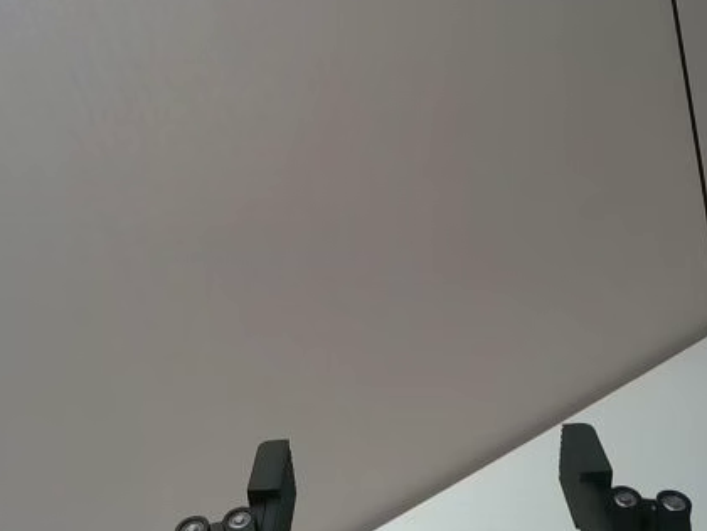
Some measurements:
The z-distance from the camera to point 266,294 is 374 mm.
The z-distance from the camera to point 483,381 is 448 mm.
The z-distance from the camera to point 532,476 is 380 mm.
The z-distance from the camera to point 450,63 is 394 mm.
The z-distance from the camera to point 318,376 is 397 mm.
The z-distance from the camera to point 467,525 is 363 mm.
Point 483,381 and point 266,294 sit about 168 mm from each other.
